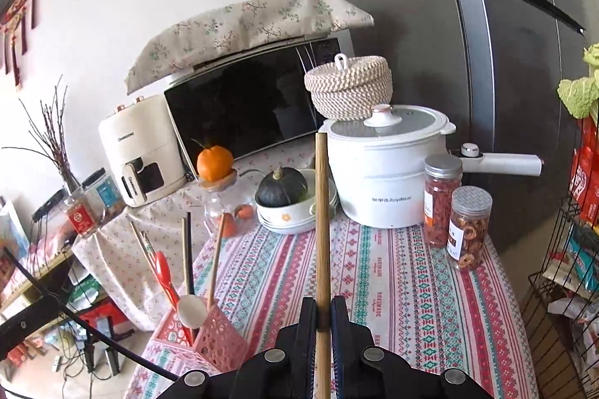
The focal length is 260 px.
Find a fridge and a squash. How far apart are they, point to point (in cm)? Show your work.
Fridge: pixel (470, 55), depth ≈ 37.7 cm
Squash: pixel (284, 187), depth ≈ 47.6 cm
Difference in the image plane ≈ 46.8 cm
Depth difference = 47.6 - 37.7 = 9.9 cm
Total distance = √(difference in the image plane² + depth difference²) = √(46.8² + 9.9²) = 47.8 cm
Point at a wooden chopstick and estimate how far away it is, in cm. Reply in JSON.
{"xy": [324, 235], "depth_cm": 12.8}
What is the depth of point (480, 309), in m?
0.299
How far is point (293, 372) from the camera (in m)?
0.066
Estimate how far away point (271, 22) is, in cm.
43.0
